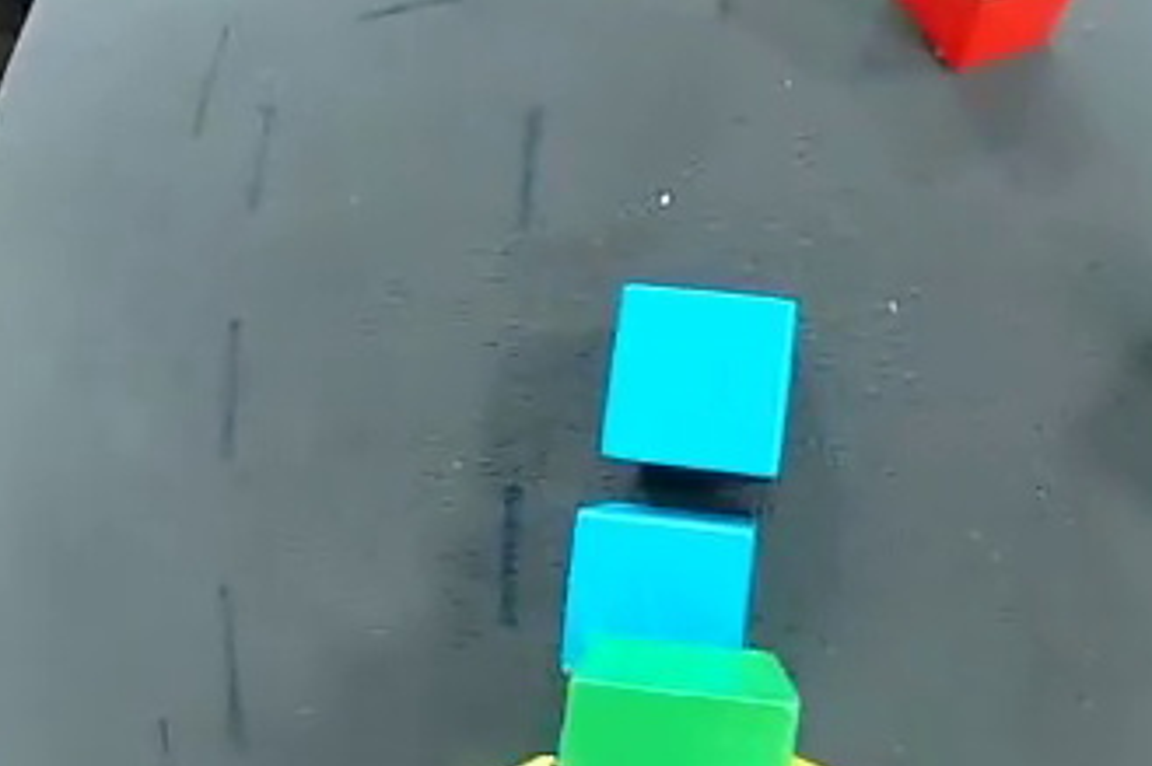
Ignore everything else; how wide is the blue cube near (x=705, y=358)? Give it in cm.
I'd say 2.9 cm.
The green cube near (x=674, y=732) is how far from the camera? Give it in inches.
Around 3.5 in.
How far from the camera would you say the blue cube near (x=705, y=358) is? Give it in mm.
Estimated at 121 mm.
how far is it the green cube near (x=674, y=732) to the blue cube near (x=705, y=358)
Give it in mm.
I'd say 61 mm.
